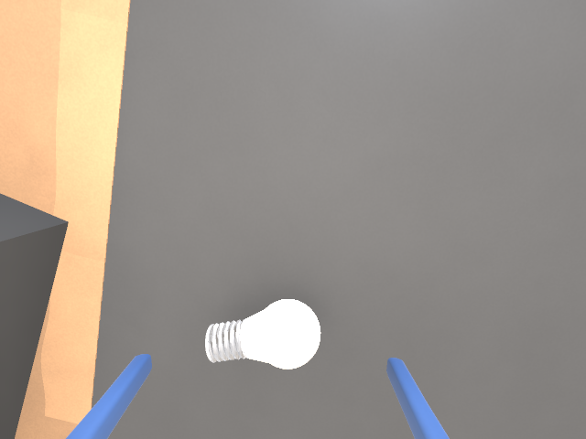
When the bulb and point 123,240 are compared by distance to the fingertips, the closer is the bulb.
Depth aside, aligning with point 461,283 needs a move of sixty-three millimetres to the right and twenty-four millimetres up.
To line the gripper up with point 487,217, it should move sixty-eight millimetres to the right and forty-six millimetres up.
